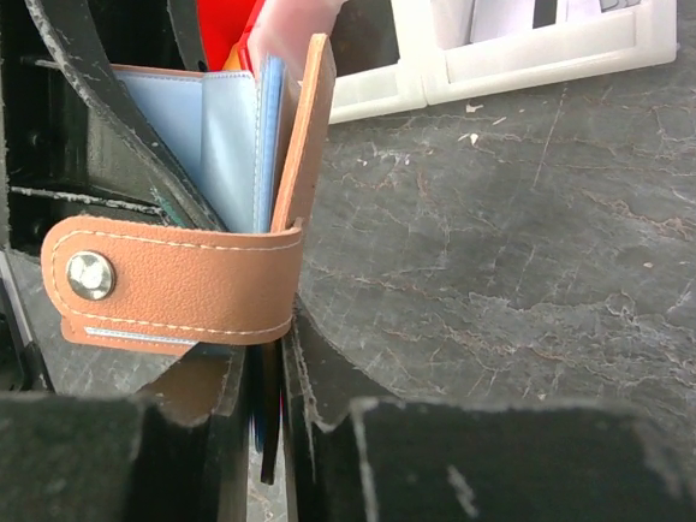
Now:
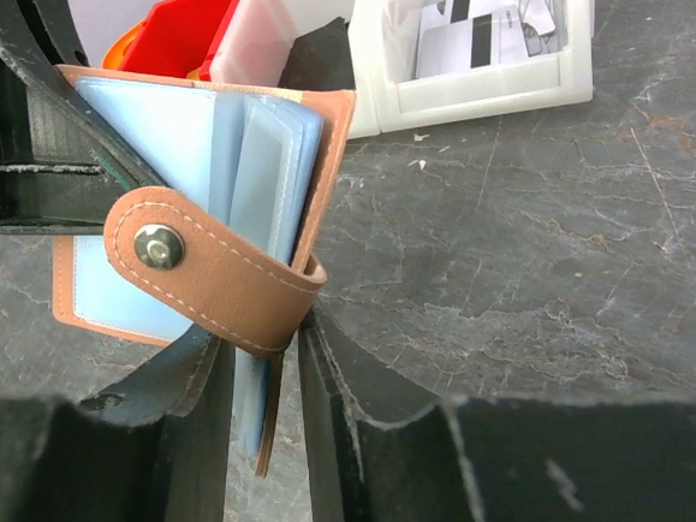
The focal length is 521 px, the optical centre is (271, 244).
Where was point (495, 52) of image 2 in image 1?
[562, 8]
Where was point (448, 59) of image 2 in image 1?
[507, 19]
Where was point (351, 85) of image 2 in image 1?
[396, 53]
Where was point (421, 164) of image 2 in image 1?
[472, 138]
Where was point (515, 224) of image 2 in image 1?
[575, 206]
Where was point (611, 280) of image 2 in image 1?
[687, 272]
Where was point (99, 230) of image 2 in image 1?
hidden
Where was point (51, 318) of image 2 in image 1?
hidden
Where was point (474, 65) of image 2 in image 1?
[536, 25]
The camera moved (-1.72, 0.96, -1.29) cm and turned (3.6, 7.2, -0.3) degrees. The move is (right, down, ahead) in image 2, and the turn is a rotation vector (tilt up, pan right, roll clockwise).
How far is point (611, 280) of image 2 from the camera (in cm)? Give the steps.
Same point in image 1: (687, 272)
Lens distortion: small
With the camera's turn undone = (687, 272) rotated by (-3.6, -7.2, 0.3) degrees = (591, 303)
Shift in y = 303 - 280 = 23 px
Pixels from centre = 303 - 244 = 59 px
Depth = (focal length * move down - pixels from centre * move ahead) / shift = (521 * 0.96 - 59 * (-1.29)) / 23 = (500.16 - (-76.11)) / 23 = 576.27 / 23 = 25.1 cm
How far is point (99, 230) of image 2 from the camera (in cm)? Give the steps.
Same point in image 1: hidden, so can't triangulate
Estimated depth ≈ 18.6 cm
